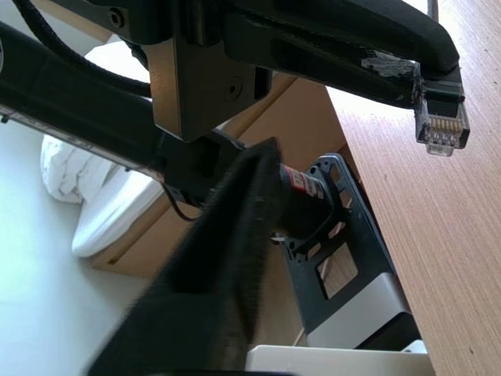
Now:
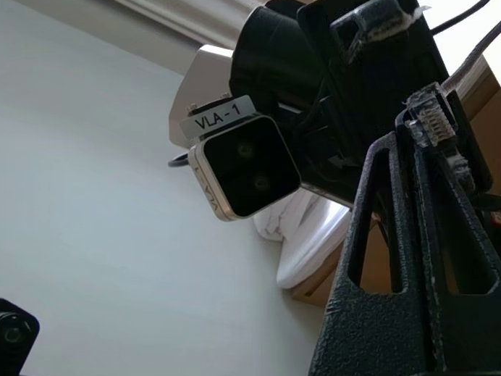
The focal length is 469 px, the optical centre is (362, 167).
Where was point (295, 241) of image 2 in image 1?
[97, 204]
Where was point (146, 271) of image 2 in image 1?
out of view
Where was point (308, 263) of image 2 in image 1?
[111, 228]
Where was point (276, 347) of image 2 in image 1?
[69, 323]
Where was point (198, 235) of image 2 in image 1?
out of view
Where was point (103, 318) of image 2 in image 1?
out of view
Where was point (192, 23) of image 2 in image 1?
out of view
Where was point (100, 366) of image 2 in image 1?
out of view
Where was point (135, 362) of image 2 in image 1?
out of view
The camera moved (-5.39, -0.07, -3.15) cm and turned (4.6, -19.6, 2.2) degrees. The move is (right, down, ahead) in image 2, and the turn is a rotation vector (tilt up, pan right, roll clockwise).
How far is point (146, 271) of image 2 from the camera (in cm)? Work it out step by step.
Same point in image 1: out of view, so can't triangulate
Depth by eye ~ 150.4 cm
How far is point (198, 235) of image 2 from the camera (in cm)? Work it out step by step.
Same point in image 1: out of view, so can't triangulate
Depth by eye ~ 171.0 cm
